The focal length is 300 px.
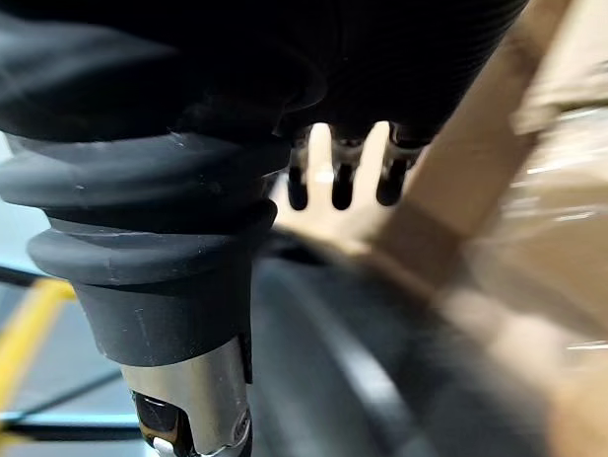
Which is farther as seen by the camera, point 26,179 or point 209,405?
point 209,405

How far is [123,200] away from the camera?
50 mm

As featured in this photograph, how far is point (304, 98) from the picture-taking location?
0.061 metres

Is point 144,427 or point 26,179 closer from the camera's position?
point 26,179

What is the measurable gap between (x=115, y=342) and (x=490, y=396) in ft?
0.414

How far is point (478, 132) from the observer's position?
155 mm

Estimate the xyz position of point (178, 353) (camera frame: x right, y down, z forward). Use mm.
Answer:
(-30, 30, 71)

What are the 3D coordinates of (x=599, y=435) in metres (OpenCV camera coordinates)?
(0.088, 0.062, 0.085)

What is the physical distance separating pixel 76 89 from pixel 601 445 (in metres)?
0.150

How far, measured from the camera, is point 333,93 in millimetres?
74

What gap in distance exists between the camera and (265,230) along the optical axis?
72 millimetres

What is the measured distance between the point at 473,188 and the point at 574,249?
2.14 inches

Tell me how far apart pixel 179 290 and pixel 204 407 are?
4.0 centimetres

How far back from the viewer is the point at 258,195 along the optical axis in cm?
6.8

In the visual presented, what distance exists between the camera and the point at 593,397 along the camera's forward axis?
9.1 cm

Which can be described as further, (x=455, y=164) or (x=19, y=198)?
(x=455, y=164)

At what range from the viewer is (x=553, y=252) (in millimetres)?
118

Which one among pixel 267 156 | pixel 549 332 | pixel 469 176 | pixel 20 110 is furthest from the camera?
pixel 469 176

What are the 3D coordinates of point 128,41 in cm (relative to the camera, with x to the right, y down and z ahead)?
(-2.2, -2.3, 3.8)

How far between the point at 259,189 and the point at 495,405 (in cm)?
11.6

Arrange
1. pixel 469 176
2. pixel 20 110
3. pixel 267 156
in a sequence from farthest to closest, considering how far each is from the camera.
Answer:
pixel 469 176, pixel 267 156, pixel 20 110

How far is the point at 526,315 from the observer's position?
0.118m

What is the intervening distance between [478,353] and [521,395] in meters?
0.019
